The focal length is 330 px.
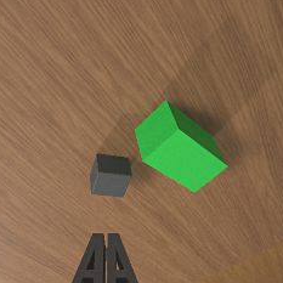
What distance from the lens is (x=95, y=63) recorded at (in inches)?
9.21

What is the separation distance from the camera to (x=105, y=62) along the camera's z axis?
0.770 feet

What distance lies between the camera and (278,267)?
2072 mm

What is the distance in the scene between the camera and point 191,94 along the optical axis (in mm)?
265

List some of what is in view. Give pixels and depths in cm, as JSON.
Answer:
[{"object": "block", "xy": [109, 175], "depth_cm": 27.4}]

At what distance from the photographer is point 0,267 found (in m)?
0.39

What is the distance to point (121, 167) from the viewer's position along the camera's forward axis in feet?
0.93

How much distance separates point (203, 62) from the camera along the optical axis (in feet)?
0.81
